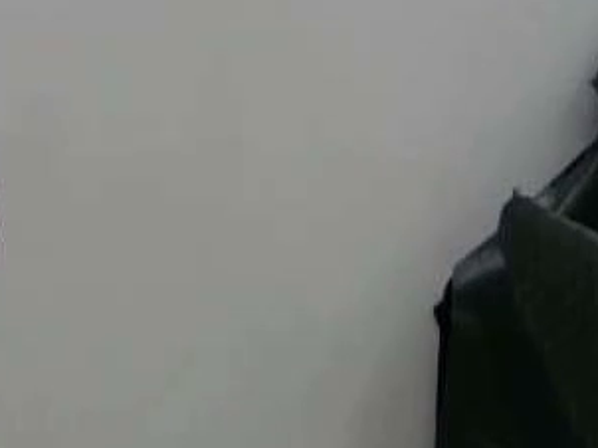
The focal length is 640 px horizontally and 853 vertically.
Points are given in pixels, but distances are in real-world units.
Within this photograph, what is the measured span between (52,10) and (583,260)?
446 millimetres

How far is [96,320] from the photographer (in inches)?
19.52

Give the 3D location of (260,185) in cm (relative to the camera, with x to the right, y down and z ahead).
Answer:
(-3.1, -2.3, 50.7)

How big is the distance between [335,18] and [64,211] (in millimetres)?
238

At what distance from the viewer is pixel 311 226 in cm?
51.7

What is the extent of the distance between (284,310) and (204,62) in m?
0.159

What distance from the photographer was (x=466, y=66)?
1.717 ft

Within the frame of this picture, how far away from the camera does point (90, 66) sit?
1.564ft

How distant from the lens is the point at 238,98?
0.498 m

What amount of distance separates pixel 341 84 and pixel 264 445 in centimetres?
22.5

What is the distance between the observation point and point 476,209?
53.6 cm

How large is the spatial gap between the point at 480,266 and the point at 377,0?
0.167 meters

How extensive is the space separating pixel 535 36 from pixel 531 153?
67 millimetres

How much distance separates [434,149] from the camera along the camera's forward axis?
52.6 cm

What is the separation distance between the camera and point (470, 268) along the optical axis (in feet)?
1.642

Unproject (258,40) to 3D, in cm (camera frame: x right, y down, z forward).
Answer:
(-3.2, -10.5, 49.6)

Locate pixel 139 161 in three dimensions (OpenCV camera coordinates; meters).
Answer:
(-0.124, -0.036, 0.490)

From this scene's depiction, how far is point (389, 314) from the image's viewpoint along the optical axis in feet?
1.751
